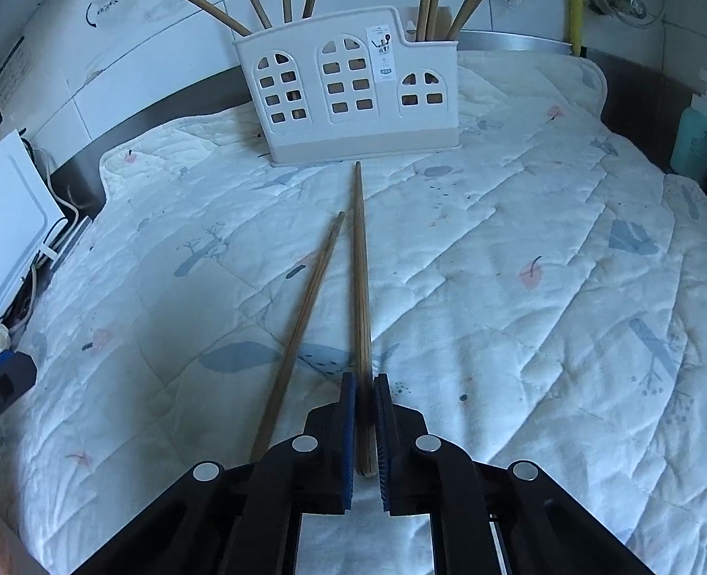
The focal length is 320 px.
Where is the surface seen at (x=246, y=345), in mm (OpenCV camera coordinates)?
(-56, 30, 157)

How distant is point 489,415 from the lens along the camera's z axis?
0.362 feet

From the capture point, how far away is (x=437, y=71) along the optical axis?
0.718ft

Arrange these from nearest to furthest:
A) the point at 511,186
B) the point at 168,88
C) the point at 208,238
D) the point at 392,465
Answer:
the point at 392,465 → the point at 511,186 → the point at 208,238 → the point at 168,88

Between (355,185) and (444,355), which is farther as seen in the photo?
(355,185)

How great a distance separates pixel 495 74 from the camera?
0.975ft

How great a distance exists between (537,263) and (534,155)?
0.512 feet

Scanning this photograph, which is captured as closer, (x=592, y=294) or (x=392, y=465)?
(x=392, y=465)

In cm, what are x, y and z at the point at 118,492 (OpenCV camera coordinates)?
(-12.5, 10.5, 10.6)

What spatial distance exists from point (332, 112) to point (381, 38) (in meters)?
0.083

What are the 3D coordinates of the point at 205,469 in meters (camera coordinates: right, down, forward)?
(-0.038, 0.046, 0.065)

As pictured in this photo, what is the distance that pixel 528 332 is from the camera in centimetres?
13.1

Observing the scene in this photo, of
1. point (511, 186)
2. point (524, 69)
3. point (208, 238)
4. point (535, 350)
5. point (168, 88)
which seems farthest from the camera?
point (168, 88)

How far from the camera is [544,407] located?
0.106 meters

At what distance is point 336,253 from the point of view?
0.627 feet

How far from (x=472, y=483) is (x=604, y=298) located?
0.442ft

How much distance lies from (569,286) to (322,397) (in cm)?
13.9

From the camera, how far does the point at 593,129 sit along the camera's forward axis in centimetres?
28.6

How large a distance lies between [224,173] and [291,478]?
1.134 feet

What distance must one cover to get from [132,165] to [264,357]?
0.458 m

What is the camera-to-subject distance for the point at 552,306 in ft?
0.450

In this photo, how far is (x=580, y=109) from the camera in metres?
0.304

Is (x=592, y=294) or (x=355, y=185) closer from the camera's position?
(x=592, y=294)
